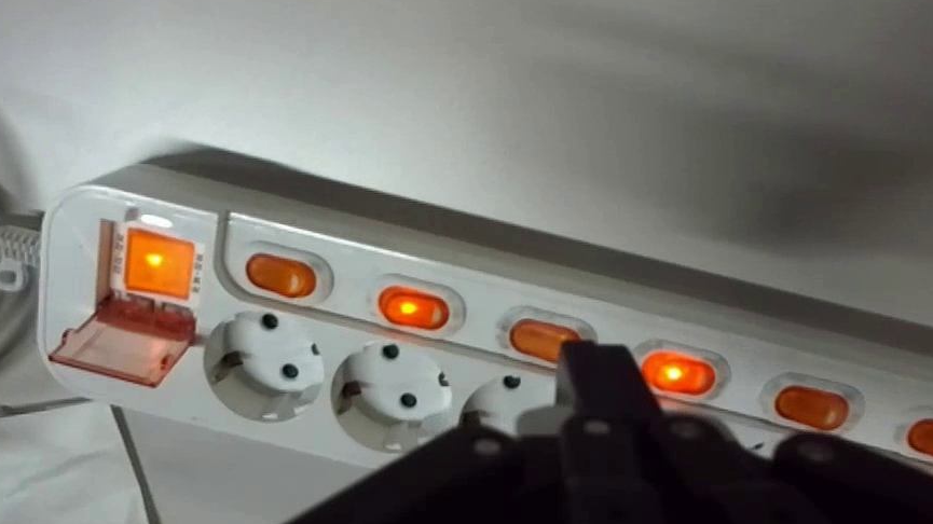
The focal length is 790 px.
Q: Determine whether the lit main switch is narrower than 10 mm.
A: nope
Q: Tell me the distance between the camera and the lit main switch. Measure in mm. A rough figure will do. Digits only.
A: 250
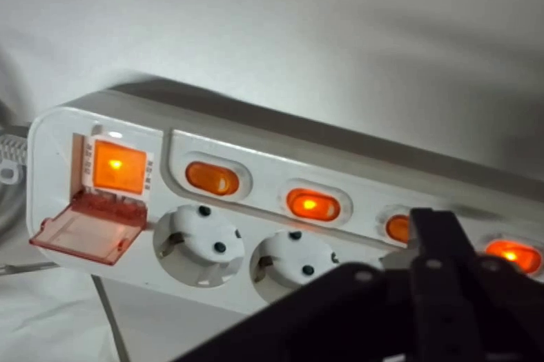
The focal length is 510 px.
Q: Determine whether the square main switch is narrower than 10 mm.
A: nope
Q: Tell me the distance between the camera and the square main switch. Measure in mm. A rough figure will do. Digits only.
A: 209
